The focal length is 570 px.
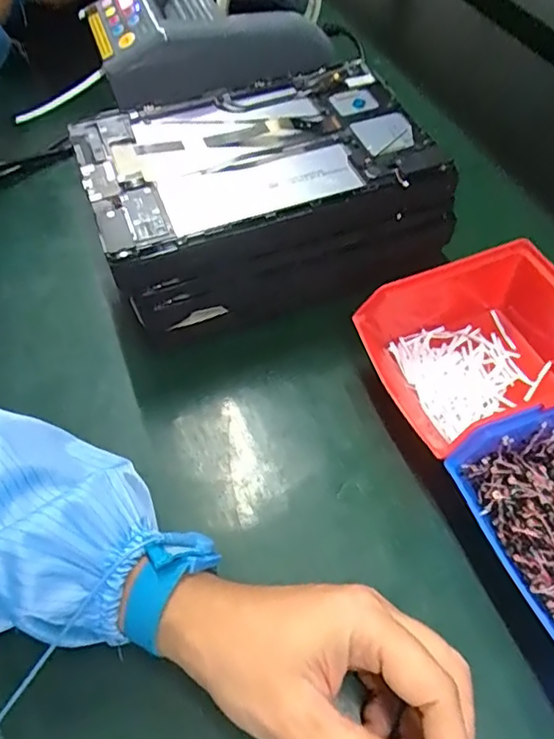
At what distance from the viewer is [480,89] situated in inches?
60.04

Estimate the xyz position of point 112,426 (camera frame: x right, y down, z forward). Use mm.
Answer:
(-112, 39, 386)

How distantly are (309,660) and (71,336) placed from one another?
320 millimetres

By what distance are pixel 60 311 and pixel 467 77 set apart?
1444mm

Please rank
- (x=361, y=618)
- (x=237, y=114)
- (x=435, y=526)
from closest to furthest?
1. (x=361, y=618)
2. (x=435, y=526)
3. (x=237, y=114)

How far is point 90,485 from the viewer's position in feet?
0.967

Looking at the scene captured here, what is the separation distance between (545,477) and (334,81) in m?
0.320

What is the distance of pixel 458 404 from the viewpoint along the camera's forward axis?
379 millimetres

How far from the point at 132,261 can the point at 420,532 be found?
0.240 meters

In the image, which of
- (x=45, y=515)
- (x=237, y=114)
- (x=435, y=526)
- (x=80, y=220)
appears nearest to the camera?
(x=45, y=515)

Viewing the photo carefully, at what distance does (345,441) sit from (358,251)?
13.6 cm

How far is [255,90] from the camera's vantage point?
1.396ft

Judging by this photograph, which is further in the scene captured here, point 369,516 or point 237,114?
point 237,114

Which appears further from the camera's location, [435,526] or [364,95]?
[364,95]

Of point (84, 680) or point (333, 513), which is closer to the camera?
point (84, 680)

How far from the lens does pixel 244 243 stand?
368 mm

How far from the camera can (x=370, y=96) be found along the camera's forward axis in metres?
0.428

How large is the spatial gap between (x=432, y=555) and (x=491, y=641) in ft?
0.173

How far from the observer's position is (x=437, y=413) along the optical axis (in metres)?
0.376

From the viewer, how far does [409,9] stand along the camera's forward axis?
1.363 m

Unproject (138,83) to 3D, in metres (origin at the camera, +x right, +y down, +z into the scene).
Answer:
(-0.110, -0.227, 0.451)

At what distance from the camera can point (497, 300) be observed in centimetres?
42.9

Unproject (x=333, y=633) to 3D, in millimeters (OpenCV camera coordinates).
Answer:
(24, 111, 238)
